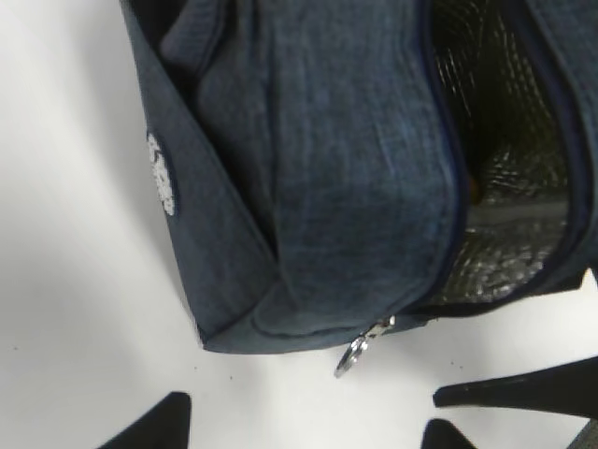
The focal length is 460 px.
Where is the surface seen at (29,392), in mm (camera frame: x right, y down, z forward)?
(-121, 82, 209)

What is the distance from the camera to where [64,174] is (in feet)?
0.800

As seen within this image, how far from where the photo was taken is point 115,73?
0.266 m

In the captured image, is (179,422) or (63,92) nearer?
(179,422)

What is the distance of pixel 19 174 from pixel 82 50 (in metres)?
0.082

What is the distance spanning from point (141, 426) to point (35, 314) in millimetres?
137

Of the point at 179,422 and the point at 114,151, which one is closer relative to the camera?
the point at 179,422

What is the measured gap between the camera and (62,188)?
0.241 m

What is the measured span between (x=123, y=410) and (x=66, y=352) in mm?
38

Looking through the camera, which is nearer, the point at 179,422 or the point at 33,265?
the point at 179,422

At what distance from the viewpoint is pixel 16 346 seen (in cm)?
21.4

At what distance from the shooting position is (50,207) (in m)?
0.237

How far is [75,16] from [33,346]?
187mm

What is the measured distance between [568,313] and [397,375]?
12.2 centimetres

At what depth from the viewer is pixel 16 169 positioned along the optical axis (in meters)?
0.239

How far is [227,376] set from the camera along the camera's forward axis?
9.09 inches

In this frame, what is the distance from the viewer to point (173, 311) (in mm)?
235

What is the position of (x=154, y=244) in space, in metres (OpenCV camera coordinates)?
(-0.076, 0.018, 0.243)

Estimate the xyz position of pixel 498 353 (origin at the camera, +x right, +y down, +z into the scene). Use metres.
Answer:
(0.116, 0.083, 0.270)

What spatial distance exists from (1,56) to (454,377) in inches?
12.13

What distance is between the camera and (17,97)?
0.251 metres
